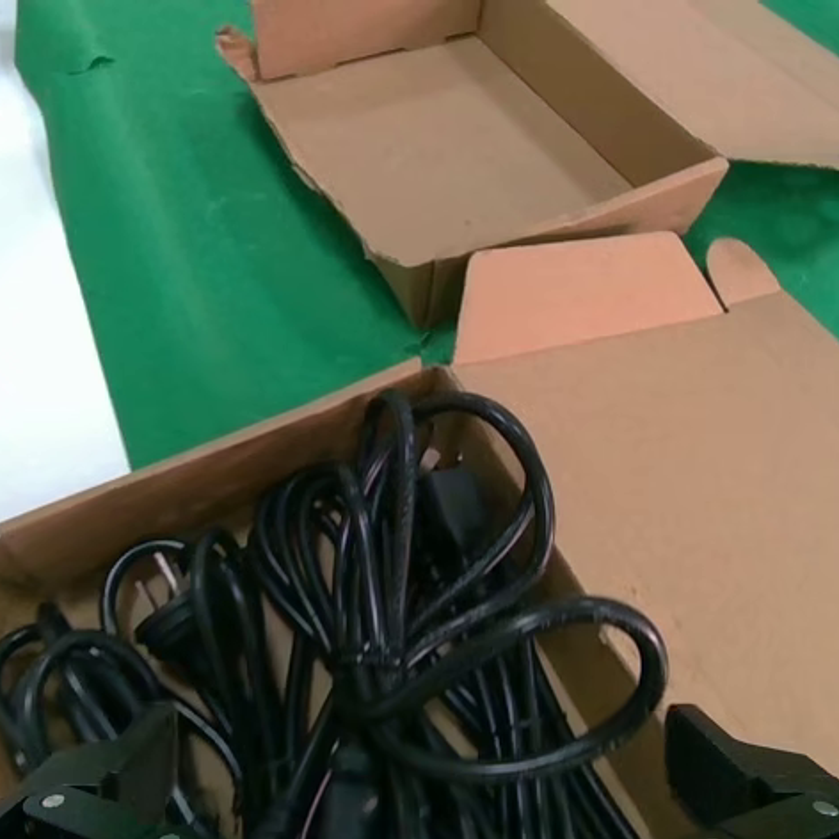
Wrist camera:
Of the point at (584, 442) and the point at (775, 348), the point at (775, 348) is lower.
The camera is 0.290 metres above the table.
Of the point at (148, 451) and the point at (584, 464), the point at (148, 451) is lower.
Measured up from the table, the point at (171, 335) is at 0.000 metres.
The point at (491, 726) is 0.026 metres above the table.
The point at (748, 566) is 0.045 metres above the table.
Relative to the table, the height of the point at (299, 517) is 0.017 metres.
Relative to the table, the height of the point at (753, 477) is 0.036 metres.
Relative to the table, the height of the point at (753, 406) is 0.030 metres.
